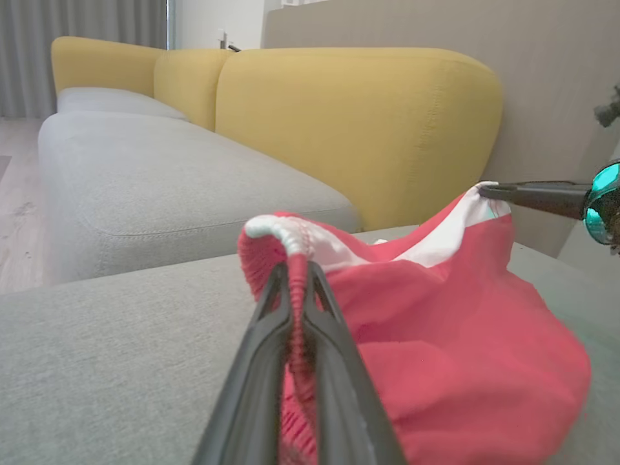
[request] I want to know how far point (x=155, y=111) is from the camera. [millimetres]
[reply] 1575mm
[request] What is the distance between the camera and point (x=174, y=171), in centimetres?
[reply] 60.1cm
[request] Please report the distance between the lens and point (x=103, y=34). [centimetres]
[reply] 273.9cm
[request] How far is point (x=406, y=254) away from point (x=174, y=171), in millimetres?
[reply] 506mm
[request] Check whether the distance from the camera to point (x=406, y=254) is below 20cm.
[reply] nope
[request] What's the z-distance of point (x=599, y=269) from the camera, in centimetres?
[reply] 91.7cm
